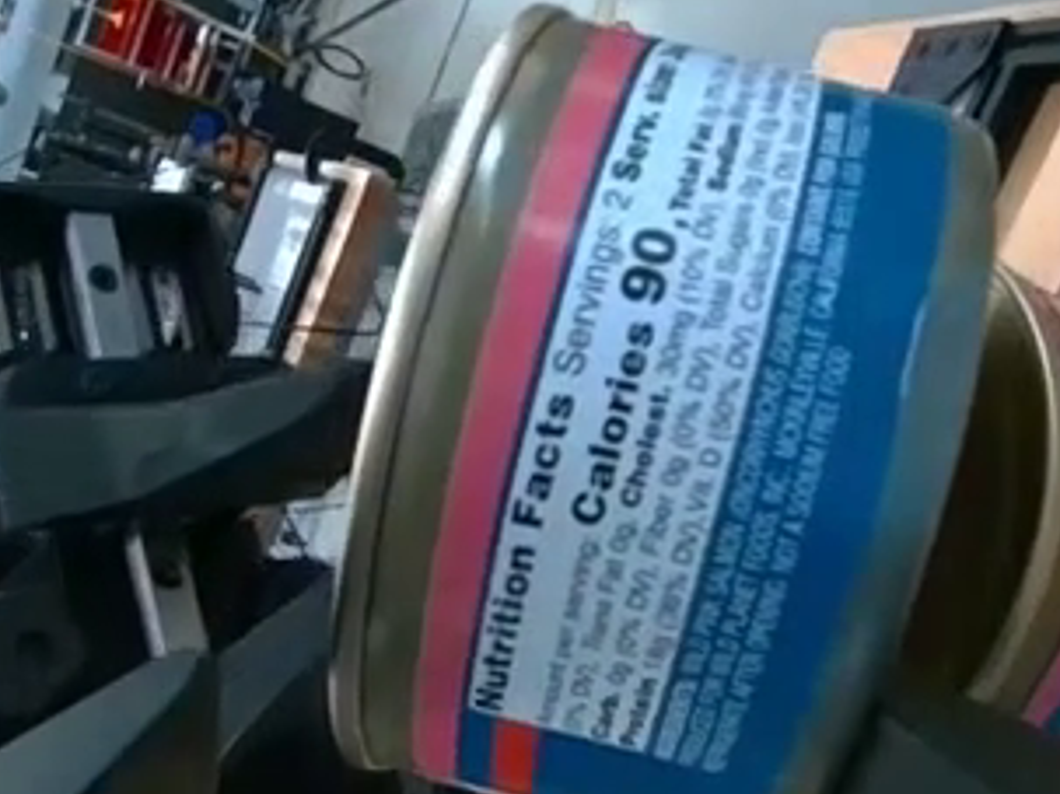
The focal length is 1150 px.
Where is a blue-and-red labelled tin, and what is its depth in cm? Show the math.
Position in the image: (704, 431)
Endpoints: (375, 365), (941, 509)
Size in pixels = √((941 − 375)² + (509 − 365)²) = 584 px
Actual size ≈ 4.7 cm
Distance = focal length × actual size ÷ size in pixels = 1150 × 4.7 ÷ 584 = 9.3 cm
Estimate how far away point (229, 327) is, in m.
0.238
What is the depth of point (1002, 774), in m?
0.078
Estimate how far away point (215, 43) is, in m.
4.412
